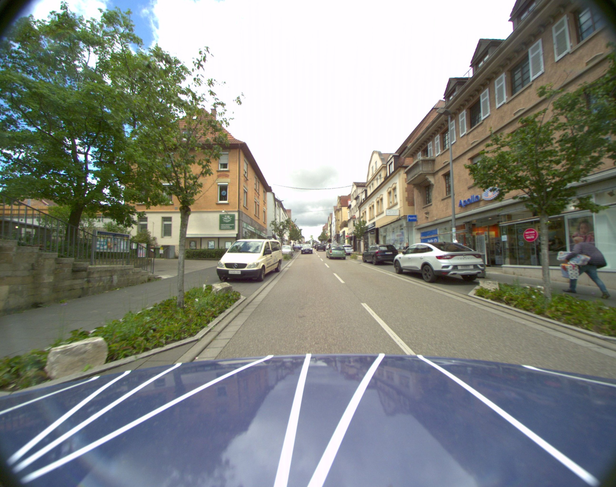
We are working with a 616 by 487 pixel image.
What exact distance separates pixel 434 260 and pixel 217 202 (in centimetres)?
1903

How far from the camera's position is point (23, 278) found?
4.88m

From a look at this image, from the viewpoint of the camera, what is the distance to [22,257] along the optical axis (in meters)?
4.85

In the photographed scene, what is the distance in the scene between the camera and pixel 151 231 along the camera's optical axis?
2053 cm

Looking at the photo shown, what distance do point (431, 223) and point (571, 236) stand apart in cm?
809

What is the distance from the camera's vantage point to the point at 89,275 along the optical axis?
20.9 feet

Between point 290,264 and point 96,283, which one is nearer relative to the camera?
point 96,283

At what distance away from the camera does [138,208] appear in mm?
20627

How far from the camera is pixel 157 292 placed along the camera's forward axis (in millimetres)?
7491

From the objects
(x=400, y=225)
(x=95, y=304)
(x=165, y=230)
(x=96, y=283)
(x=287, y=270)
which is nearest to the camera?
(x=95, y=304)

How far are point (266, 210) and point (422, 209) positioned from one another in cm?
2281

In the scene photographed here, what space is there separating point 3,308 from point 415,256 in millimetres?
12241

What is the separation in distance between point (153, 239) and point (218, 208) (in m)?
6.70

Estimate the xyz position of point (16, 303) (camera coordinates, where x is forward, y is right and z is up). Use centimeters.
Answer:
(475, -644, -125)

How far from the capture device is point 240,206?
68.3ft

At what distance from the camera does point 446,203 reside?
562 inches

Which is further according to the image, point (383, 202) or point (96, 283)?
point (383, 202)

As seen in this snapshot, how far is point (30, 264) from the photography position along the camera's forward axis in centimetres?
500

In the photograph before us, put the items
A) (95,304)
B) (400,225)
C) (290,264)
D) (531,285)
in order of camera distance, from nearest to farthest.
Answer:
(95,304)
(531,285)
(290,264)
(400,225)

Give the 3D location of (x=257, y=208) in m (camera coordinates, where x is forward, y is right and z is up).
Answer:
(27.51, -6.59, 4.72)

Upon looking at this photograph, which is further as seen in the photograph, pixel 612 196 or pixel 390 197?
pixel 390 197

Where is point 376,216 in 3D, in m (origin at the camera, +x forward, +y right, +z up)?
(28.80, 8.97, 3.92)

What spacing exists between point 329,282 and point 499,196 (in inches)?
252
